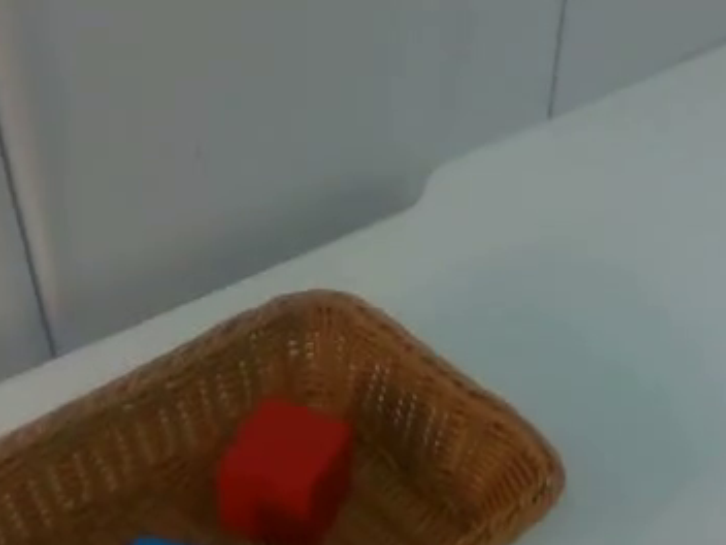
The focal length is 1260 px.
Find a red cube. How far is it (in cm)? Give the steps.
Position in the image: (285, 473)
Edges: (261, 540), (310, 409)
Size in pixels = √((310 - 261)² + (540 - 409)²) = 140 px
Actual size ≈ 6.7 cm
Depth = focal length · actual size / size in pixels = 1260 · 6.7 / 140 = 60.3 cm
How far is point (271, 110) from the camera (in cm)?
74.9
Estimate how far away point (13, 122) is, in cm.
64.5
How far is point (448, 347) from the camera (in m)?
0.738
